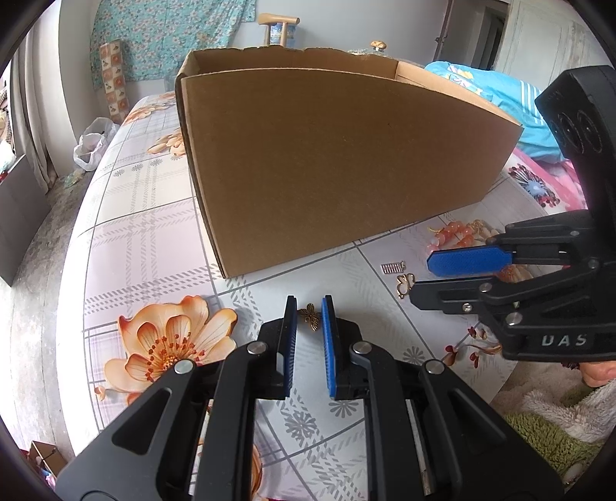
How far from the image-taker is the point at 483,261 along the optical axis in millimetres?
122

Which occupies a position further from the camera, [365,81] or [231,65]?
[231,65]

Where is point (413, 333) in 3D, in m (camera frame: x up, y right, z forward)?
(-0.054, 0.064, 0.127)

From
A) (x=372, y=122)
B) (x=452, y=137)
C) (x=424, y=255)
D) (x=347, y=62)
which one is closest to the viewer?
(x=372, y=122)

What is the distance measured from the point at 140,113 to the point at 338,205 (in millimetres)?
471

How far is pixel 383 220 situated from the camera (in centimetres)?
16.1

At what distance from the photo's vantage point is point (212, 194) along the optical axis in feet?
0.288

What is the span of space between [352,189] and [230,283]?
89 millimetres

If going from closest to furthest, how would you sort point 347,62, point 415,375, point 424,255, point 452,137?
point 415,375
point 452,137
point 424,255
point 347,62

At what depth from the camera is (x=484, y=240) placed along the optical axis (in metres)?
0.191

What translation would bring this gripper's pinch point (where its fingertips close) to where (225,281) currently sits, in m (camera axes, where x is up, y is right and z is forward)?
(0.012, -0.051, 0.006)

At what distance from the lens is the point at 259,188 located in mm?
95

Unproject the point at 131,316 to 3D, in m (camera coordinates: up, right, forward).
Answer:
(-0.043, -0.107, 0.107)

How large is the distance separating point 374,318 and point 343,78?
124mm

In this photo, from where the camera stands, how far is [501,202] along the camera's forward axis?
0.778 feet

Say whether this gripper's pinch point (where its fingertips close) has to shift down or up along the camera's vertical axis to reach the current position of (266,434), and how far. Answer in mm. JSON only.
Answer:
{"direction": "down", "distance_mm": 56}

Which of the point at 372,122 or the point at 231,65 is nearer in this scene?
the point at 372,122

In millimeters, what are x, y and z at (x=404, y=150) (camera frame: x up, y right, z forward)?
(50, 50, 110)

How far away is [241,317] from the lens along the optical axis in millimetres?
124

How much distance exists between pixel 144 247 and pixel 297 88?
0.483 feet

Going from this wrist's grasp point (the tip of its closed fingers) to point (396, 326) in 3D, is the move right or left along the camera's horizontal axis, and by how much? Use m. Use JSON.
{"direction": "right", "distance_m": 0.053}

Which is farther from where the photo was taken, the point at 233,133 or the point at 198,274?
the point at 198,274

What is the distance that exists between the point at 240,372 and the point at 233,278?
80mm

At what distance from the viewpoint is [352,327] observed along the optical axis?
0.319 feet

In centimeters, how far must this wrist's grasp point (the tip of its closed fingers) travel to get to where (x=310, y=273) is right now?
2.4

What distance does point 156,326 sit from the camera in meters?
0.108

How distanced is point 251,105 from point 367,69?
306 millimetres
